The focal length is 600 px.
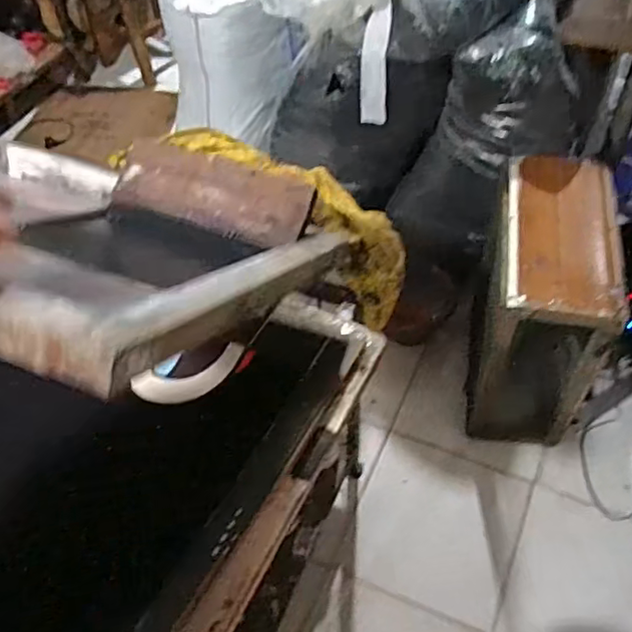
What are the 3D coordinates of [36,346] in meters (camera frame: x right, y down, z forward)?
(-0.193, 0.022, 0.427)

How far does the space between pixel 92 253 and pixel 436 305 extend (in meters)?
1.183

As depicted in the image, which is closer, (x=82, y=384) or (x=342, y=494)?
(x=82, y=384)

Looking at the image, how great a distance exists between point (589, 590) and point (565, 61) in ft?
4.108

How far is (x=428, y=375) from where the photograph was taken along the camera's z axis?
179.7cm

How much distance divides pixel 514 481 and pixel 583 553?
0.239 metres

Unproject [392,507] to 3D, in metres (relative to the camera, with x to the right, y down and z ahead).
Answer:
(0.200, 0.501, 1.519)

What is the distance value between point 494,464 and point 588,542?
0.303 meters

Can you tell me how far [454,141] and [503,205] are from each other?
0.319 m

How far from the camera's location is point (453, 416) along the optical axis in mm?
1679

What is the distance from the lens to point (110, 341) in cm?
40.7

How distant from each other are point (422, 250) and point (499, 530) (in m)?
0.847

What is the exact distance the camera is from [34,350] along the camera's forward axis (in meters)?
0.428

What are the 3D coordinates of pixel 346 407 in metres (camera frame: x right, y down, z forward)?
(0.043, 0.129, 0.833)

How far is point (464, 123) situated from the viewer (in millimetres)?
1533

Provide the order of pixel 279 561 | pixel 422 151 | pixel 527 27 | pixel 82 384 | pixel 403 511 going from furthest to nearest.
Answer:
pixel 422 151, pixel 403 511, pixel 527 27, pixel 279 561, pixel 82 384

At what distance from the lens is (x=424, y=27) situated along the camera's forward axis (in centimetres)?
137.5

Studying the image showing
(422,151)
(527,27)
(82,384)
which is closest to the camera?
(82,384)

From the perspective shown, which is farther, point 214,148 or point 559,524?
point 559,524

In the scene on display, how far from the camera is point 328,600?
135.0 cm

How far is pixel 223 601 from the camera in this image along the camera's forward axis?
2.183 ft

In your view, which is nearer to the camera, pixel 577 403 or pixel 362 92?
pixel 577 403

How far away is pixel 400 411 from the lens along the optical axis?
5.509 feet
